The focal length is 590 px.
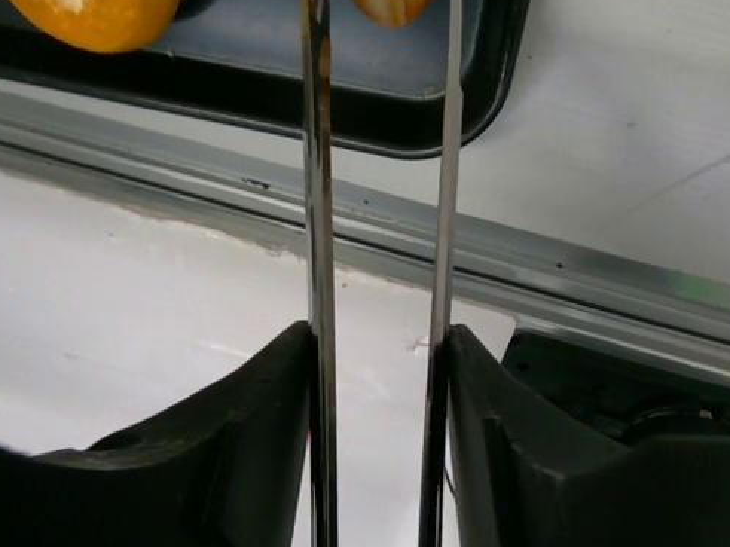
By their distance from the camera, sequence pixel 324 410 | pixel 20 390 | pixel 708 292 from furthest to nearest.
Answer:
pixel 20 390 → pixel 708 292 → pixel 324 410

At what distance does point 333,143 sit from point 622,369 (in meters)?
0.182

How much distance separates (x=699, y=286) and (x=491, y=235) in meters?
0.096

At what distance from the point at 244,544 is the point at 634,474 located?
6.6cm

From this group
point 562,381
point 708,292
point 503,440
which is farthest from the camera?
point 562,381

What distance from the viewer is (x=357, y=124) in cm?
23.3

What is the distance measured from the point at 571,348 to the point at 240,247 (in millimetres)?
176

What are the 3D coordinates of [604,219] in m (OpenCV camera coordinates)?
(0.103, -0.023, 0.244)

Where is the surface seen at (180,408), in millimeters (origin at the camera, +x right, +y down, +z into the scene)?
(-28, 21, 93)

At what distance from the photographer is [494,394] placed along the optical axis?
9.4 cm

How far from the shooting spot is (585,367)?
0.956 ft

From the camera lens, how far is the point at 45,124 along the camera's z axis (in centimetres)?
30.7

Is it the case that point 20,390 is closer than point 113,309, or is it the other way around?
point 113,309

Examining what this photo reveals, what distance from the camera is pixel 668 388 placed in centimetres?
28.2

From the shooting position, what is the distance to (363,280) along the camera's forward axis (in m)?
0.295

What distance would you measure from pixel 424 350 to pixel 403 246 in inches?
2.45

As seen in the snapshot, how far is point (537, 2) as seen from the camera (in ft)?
0.652

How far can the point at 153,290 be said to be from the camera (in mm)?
342

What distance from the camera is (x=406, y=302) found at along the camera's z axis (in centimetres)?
29.5

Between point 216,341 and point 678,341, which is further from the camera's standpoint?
point 216,341

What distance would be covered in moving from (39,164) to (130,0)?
15.1 centimetres

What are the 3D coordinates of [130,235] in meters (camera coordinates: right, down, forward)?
(-0.125, -0.020, 0.319)

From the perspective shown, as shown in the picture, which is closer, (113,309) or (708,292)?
(708,292)
